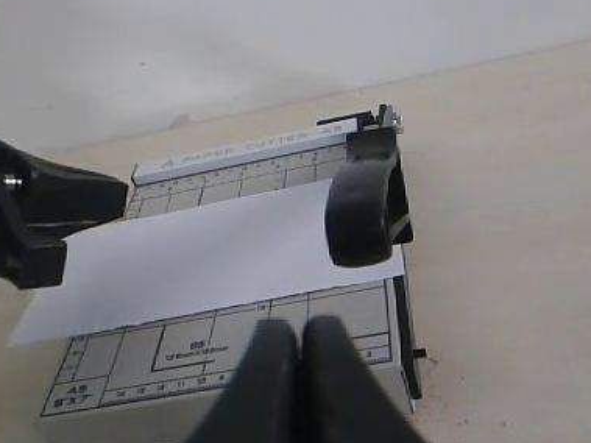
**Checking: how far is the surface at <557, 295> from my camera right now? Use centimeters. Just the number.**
40.1

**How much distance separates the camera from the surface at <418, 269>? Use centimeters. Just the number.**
44.6

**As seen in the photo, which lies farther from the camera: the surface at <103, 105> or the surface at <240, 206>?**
surface at <103, 105>

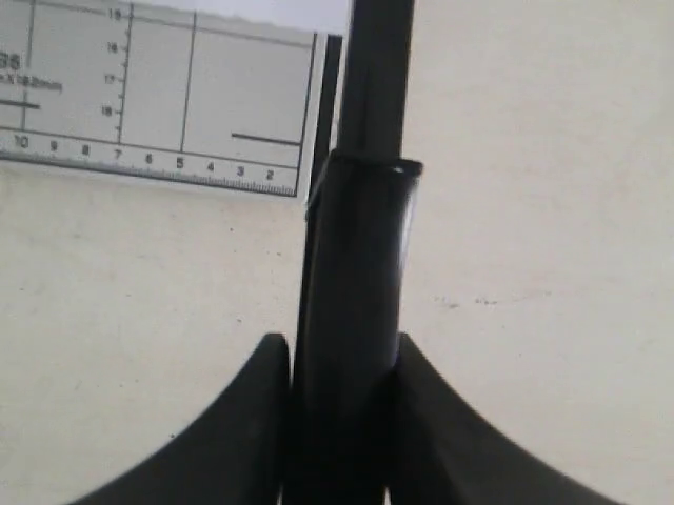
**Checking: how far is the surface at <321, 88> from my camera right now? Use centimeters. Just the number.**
17.8

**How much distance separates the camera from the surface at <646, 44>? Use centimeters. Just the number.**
22.7

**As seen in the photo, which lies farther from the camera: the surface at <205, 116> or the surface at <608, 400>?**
surface at <608, 400>

